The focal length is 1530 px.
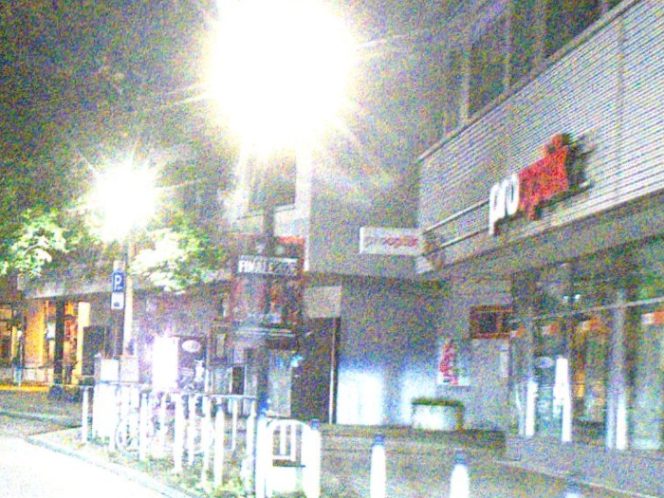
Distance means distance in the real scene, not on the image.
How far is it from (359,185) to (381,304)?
2.66 metres

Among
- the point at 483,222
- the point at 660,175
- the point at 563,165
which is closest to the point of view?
the point at 660,175

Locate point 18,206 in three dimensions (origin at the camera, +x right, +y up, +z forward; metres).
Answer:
(-7.19, 0.96, 34.81)

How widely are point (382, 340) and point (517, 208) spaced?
53.9 feet

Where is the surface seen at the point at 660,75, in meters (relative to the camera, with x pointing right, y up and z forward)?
(3.05, 1.54, 15.03)

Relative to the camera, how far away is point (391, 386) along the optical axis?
117 ft

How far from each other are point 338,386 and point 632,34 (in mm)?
19689

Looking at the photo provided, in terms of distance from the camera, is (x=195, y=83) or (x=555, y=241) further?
(x=195, y=83)

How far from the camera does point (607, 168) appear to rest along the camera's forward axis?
54.0 ft

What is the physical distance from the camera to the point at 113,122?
129 feet

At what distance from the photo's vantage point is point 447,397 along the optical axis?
111 ft

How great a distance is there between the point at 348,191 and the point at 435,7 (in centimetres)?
899

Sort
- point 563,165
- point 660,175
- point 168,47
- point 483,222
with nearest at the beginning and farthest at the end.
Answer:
point 660,175 → point 563,165 → point 483,222 → point 168,47

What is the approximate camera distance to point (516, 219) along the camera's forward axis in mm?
20169

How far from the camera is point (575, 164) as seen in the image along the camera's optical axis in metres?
17.1

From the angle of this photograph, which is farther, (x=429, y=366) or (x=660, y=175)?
(x=429, y=366)

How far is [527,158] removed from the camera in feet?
64.9

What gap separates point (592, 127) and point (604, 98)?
18.0 inches

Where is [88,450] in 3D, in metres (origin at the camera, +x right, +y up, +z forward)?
(-3.71, -2.93, 23.18)

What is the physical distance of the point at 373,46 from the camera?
35.4 m

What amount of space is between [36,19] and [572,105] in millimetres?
22583

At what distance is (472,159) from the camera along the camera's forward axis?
22.9 meters

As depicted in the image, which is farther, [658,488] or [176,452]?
[176,452]
